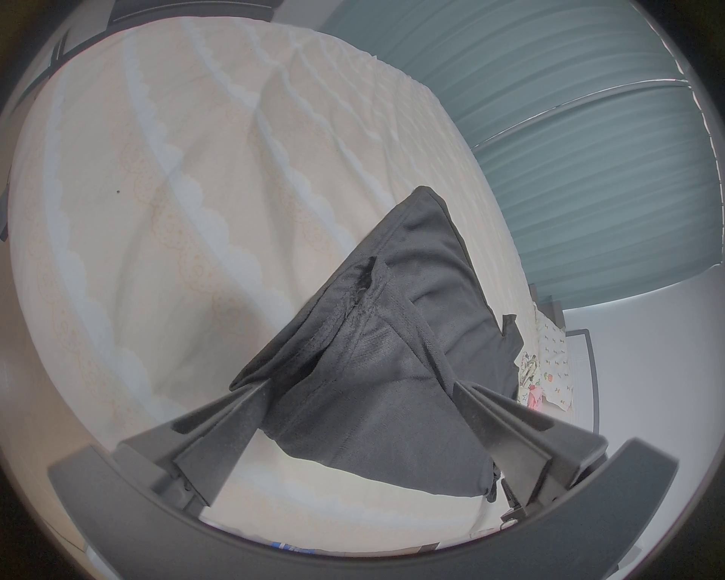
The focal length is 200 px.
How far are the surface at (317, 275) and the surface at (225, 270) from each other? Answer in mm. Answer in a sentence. The estimated distance from the surface at (225, 270) to the surface at (317, 275) is 56 millimetres.
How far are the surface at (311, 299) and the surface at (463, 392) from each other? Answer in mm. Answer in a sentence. The estimated distance from the surface at (463, 392) to the surface at (311, 299) is 98 millimetres.
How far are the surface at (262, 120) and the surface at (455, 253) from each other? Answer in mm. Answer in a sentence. The estimated distance from the surface at (455, 253) to the surface at (262, 120) is 263 millimetres.
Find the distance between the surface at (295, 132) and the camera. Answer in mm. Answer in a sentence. The surface at (295, 132) sits 137 millimetres from the camera.
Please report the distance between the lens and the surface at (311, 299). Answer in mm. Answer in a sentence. The camera's distance to the surface at (311, 299) comes out to 119 millimetres.
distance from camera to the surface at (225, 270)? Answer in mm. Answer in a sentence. The range from the camera to the surface at (225, 270) is 89 millimetres.
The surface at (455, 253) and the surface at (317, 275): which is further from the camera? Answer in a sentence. Depth comparison of the surface at (455, 253) and the surface at (317, 275): the farther is the surface at (455, 253).
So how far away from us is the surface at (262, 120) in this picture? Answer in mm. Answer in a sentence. In this image, the depth of the surface at (262, 120) is roughly 114 millimetres.
